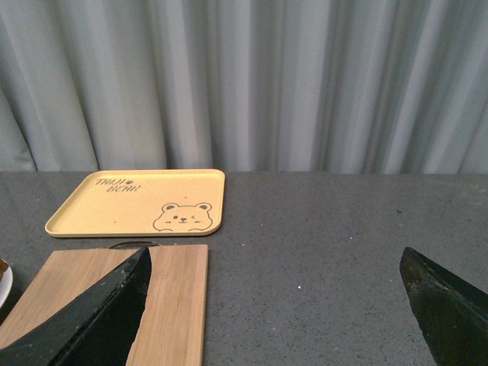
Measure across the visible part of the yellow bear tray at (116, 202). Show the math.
Real size ≈ 31.8 cm
Edges: (63, 204), (222, 202)
Apparent size = sqrt((222 - 63)^2 + (204 - 202)^2) = 159 px
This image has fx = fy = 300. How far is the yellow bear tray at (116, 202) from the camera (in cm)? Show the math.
Depth = focal length * real size / apparent size = 300 * 31.8 / 159 = 60.0 cm
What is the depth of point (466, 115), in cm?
64.0
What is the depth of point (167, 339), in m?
0.345
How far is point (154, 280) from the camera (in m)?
0.414
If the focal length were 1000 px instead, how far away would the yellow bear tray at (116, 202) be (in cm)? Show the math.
Depth = focal length * real size / apparent size = 1000 * 31.8 / 159 = 200.0 cm
